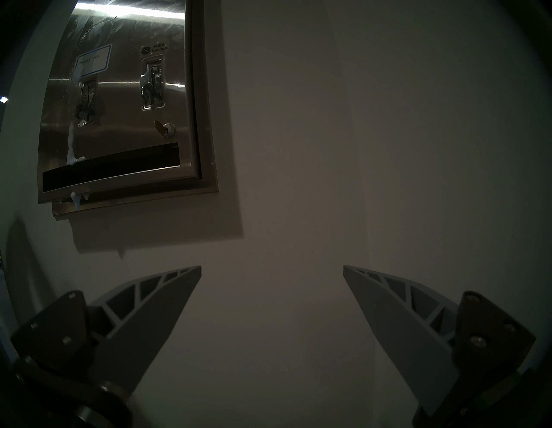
* **3D distance between point (337, 173) and point (271, 27) (metres):** 0.317
* **3D dist point (127, 154) to point (419, 234) (metres):** 0.499
* **camera range to point (436, 282) (metres):** 0.346
* **camera depth of point (288, 372) (metres):** 0.348
* **estimated depth of point (271, 27) (metres):** 0.363
* **measured depth of point (419, 234) (metres):** 0.349
